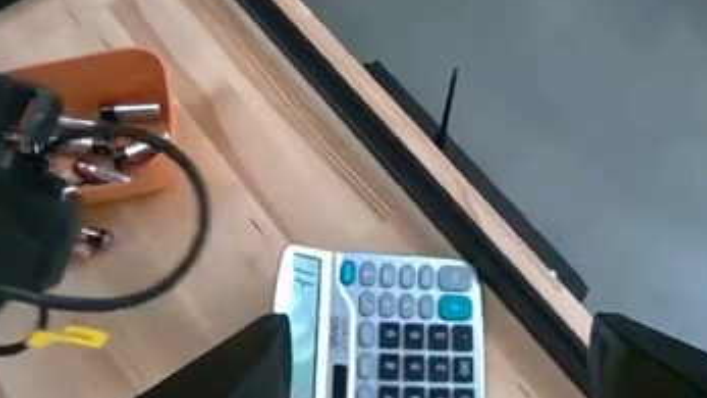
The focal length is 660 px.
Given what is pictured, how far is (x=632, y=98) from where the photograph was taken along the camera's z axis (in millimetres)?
1596

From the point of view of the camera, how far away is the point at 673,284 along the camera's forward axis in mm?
1393

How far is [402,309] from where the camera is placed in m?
0.461

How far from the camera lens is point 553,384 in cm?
45.7

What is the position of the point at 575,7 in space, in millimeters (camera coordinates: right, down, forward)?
(582, -499, 1721)

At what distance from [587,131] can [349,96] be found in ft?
3.795

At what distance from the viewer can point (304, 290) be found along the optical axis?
0.456m

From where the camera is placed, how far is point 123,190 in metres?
0.510

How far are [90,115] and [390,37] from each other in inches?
48.23

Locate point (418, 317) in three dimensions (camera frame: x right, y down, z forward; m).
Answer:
(0.047, 0.083, 0.462)

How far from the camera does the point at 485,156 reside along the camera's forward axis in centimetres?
153.9

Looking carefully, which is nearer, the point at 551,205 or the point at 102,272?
the point at 102,272

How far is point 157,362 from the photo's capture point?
47.5 centimetres

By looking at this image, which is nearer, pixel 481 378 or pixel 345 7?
pixel 481 378

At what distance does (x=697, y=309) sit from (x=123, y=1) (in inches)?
50.27

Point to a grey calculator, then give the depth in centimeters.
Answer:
(386,335), 45.2 centimeters

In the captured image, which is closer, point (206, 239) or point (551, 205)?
point (206, 239)

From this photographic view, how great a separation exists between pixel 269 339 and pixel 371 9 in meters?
1.717
